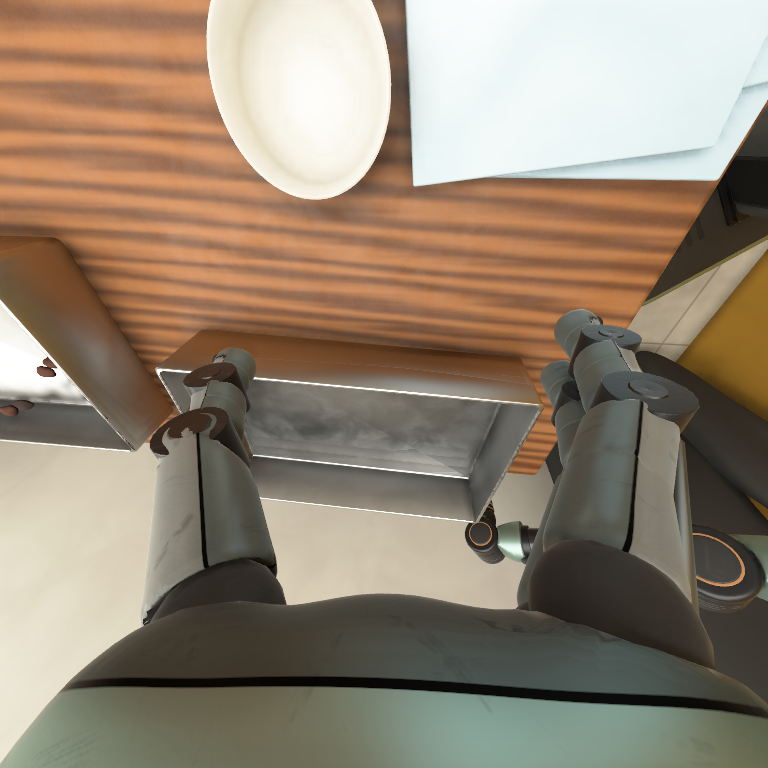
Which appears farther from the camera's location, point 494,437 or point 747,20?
point 494,437

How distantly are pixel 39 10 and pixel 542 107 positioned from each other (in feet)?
1.259

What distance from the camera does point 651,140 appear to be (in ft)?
0.712

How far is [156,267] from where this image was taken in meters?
0.333

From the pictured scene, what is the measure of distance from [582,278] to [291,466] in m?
0.525

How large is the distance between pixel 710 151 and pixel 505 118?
0.167 m

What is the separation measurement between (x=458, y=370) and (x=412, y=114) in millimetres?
234

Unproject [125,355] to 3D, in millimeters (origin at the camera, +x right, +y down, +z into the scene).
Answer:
(-367, -40, 402)

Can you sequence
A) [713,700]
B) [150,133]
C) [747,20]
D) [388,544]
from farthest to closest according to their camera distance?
[388,544] > [150,133] > [747,20] > [713,700]

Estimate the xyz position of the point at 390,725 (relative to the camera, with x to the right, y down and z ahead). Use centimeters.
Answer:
(0.1, 2.7, 2.2)

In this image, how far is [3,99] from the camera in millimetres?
248

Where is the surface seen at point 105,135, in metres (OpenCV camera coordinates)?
(-0.253, -0.226, 0.257)

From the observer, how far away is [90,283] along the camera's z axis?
0.353 metres

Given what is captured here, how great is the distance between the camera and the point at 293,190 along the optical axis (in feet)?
0.759

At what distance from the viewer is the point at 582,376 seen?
8.4 cm

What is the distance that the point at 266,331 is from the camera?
1.234 feet

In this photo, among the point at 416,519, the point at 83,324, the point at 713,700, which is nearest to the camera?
the point at 713,700

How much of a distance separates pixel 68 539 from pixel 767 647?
6.813 ft

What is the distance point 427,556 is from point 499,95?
122.8 cm

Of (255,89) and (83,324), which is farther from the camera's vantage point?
(83,324)

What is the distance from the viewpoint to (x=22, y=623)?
3.006ft

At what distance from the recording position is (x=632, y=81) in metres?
0.199

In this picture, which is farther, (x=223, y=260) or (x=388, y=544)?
(x=388, y=544)
